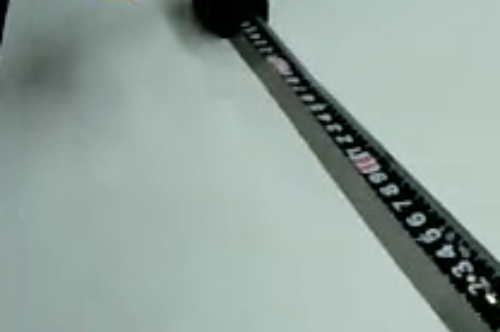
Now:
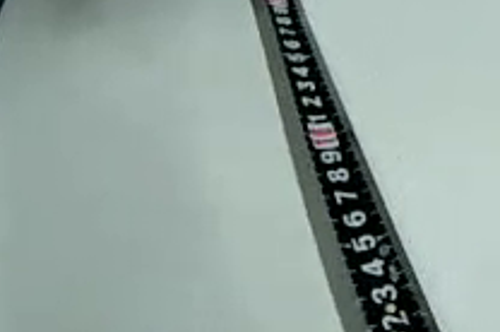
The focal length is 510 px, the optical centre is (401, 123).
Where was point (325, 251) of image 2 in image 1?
[397, 250]
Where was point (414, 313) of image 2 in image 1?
[493, 276]
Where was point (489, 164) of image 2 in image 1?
out of view
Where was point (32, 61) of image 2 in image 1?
[43, 153]
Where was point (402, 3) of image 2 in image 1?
[386, 49]
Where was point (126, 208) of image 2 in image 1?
[192, 262]
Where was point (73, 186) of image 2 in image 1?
[128, 255]
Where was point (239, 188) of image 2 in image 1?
[298, 222]
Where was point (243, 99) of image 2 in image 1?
[275, 149]
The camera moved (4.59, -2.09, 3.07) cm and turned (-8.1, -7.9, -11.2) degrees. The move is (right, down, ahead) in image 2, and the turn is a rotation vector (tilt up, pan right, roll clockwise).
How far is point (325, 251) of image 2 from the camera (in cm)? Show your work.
Match in image 1: (397, 250)
Lens distortion: small
Corrected for the turn = (397, 250) rotated by (8.1, 7.9, 11.2) degrees = (449, 180)
Disparity in x = 449 - 325 = 124 px
Pixels from centre = 449 - 401 = 48 px
Depth = (focal length × move right - pixels from centre × move ahead) / disparity = (510 × 4.59 - 48 × 3.07) / 124 = (2340.9 - 147.36) / 124 = 2193.54 / 124 = 17.7 cm
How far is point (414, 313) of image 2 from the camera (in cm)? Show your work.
Match in image 1: (493, 276)
Lens distortion: too large to triangulate
Depth ≈ 15.3 cm
